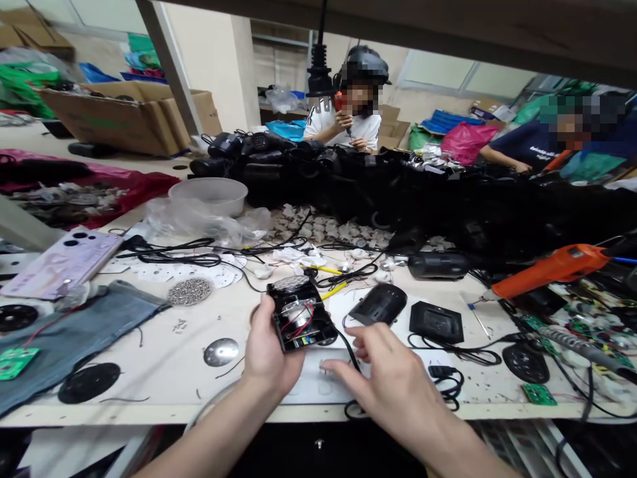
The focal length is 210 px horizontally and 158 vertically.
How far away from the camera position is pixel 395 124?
8.151ft

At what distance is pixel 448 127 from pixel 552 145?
113.6 cm

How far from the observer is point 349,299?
0.415 metres

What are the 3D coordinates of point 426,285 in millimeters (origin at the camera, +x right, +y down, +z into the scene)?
(251, 141, 473)

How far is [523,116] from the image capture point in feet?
6.289

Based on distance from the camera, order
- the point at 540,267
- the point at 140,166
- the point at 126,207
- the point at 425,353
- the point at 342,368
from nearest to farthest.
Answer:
1. the point at 342,368
2. the point at 540,267
3. the point at 425,353
4. the point at 126,207
5. the point at 140,166

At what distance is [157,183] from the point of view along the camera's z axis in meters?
0.599

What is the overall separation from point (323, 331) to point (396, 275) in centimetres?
27.6

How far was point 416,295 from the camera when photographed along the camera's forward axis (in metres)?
0.447

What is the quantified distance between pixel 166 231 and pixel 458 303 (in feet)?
2.130

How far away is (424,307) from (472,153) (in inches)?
100.36

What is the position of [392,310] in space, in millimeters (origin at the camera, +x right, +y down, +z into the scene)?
(135, 172, 375)

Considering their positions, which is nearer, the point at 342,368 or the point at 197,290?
the point at 342,368

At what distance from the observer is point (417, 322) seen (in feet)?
1.207

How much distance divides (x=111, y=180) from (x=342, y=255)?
0.773m

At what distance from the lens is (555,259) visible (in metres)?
0.269

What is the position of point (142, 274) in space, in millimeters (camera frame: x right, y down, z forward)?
(-328, 89, 418)

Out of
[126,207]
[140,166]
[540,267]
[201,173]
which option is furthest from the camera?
[140,166]

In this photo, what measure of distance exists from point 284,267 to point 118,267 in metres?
0.310

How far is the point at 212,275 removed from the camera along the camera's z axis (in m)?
0.424

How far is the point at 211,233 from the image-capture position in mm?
459

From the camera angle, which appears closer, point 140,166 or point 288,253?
point 288,253

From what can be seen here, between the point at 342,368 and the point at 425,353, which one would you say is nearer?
the point at 342,368
